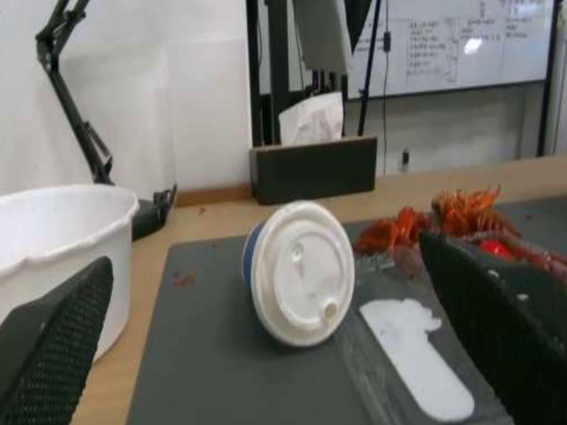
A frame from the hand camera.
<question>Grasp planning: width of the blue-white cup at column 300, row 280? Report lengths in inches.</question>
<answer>3.5 inches.</answer>
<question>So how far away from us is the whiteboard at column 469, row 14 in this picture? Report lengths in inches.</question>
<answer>95.9 inches.</answer>
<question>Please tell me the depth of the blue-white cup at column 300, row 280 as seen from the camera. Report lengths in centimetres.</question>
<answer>29.6 centimetres.</answer>
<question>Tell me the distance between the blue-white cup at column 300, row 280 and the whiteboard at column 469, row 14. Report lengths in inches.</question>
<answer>112.2 inches.</answer>
